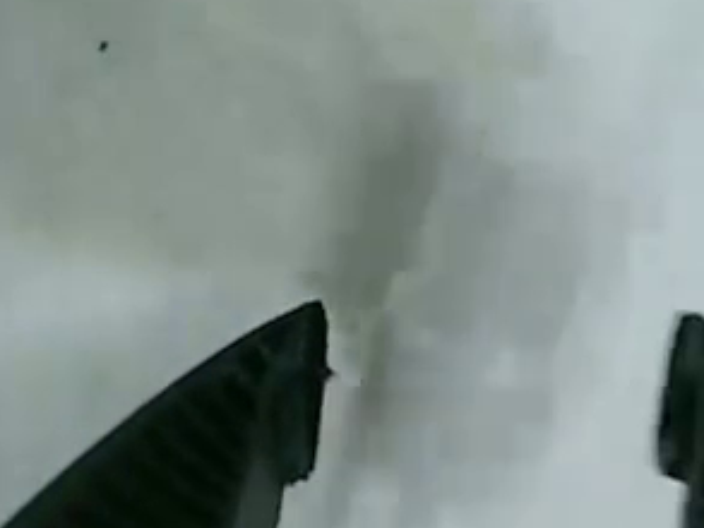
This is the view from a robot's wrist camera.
how far between pixel column 414, row 260 and pixel column 308, row 116
Answer in metres. Answer: They're about 0.023 meters apart.
What is the depth value of pixel column 308, row 116? Answer in metres. Answer: 0.129 meters from the camera.
I'd like the distance from the camera to pixel column 414, row 260. Answer in metres. Answer: Estimated at 0.136 meters.
What's the camera's distance to pixel column 30, row 205? Answer in metres. Answer: Maybe 0.133 meters.
